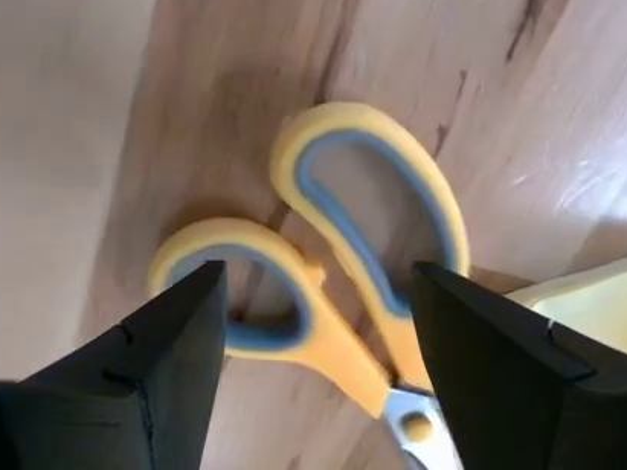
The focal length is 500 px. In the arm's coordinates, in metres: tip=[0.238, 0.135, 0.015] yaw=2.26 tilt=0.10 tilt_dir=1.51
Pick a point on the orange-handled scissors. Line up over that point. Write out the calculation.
Orange-handled scissors: at (365, 252)
Where the gripper would land: (315, 237)
Offset right in the picture ~ 0.014 m
Offset up in the picture ~ -0.005 m
Picture right, in the arm's axes = (cos(yaw), sin(yaw)) = (cos(2.26), sin(2.26)) = (-0.636, 0.772)
Picture up, in the arm's axes = (-sin(yaw), cos(yaw)) = (-0.772, -0.636)
Move = offset right * picture right + offset up * picture up = 0.014 * (-0.636, 0.772) + (-0.005) * (-0.772, -0.636) = (-0.005, 0.014) m
Goal = tip + move = (0.238, 0.135) + (-0.005, 0.014) = (0.233, 0.149) m
Length of the move = sqrt((-0.005)**2 + 0.014**2) = 0.015 m
Lined up to begin with (within 0.02 m)? 0.015 < 0.02, so yes
